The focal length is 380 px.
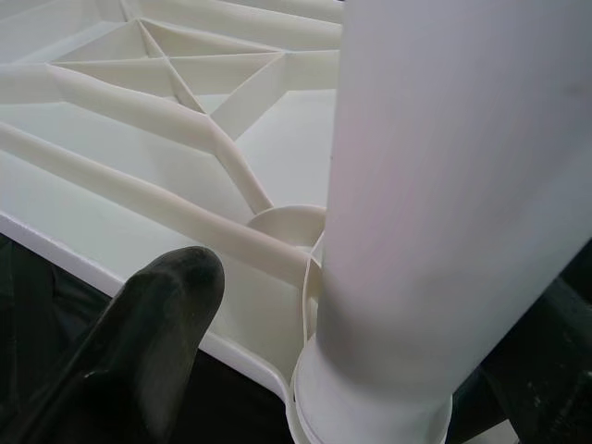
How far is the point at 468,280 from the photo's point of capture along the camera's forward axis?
0.055 meters

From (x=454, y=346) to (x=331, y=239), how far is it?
0.028 metres

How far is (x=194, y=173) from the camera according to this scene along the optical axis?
19.4cm

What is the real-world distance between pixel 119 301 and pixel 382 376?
0.051m

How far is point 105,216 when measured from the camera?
17.3 centimetres

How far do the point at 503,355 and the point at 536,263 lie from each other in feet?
0.074

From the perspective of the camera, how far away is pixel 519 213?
49 millimetres

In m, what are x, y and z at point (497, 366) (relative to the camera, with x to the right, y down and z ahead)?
(0.036, 0.027, 0.069)

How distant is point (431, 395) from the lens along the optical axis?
0.076 meters

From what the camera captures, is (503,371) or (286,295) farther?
(286,295)

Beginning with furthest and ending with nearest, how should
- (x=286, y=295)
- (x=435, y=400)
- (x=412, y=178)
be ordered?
(x=286, y=295)
(x=435, y=400)
(x=412, y=178)

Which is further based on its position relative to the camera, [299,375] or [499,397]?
[299,375]

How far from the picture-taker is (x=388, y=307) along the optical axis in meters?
0.061

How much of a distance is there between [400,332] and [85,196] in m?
0.168

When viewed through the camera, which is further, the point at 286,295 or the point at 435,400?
the point at 286,295

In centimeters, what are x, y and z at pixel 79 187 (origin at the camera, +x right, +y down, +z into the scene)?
(-10.6, -1.6, 18.2)

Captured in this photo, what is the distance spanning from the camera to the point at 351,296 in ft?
0.215

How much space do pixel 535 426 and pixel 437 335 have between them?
0.86 inches

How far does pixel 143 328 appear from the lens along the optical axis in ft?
0.203

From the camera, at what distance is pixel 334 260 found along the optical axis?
0.220 feet

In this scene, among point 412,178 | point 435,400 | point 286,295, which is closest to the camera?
point 412,178

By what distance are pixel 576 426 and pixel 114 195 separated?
0.180m

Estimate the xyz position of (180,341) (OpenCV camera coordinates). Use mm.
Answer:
(-23, 23, 72)
